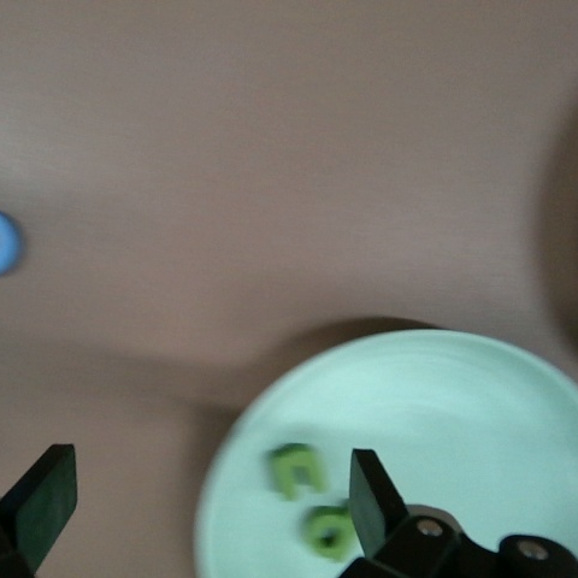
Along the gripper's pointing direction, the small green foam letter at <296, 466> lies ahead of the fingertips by 51 mm.
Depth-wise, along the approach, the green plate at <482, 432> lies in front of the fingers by 62 mm.
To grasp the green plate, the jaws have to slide right.
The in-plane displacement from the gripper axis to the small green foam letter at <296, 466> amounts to 35 mm to the right and 22 mm down.
